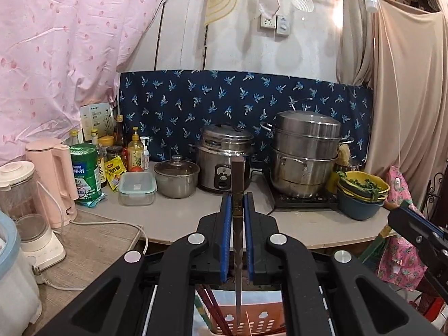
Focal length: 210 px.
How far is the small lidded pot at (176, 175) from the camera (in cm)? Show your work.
True size: about 17.4 cm
Opposite edges: (173, 155), (182, 198)
Size in pixels = sqrt((182 - 173)^2 + (198 - 155)^2) = 44 px
Distance from the camera = focal length * true size / size in pixels = 210 * 17.4 / 44 = 83.0 cm
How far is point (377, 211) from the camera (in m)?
0.700
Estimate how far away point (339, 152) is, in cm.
88.7
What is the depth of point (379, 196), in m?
0.638
